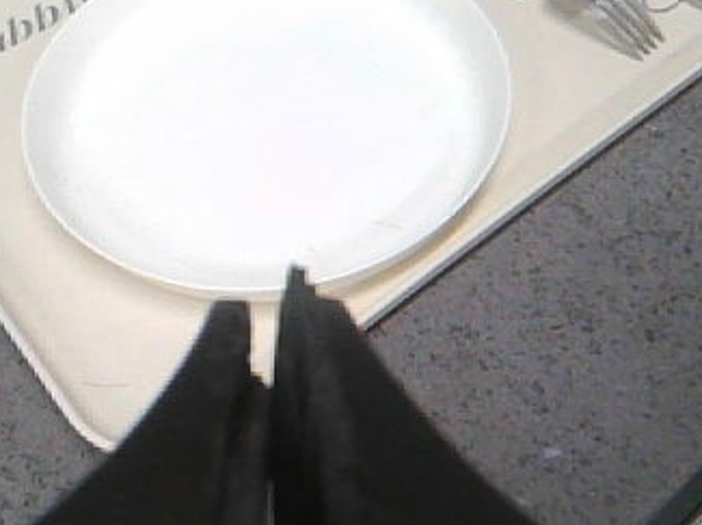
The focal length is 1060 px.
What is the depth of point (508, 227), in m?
0.37
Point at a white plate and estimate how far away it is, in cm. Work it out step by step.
Pixel: (268, 104)
Edges: (24, 114), (508, 114)
Size in the image = 508 - 24 = 484 px
Actual size: about 18.0 cm
Depth = focal length * actual size / size in the image = 1060 * 18.0 / 484 = 39.4 cm
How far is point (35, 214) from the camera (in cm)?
39.0
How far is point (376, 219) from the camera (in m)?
0.37
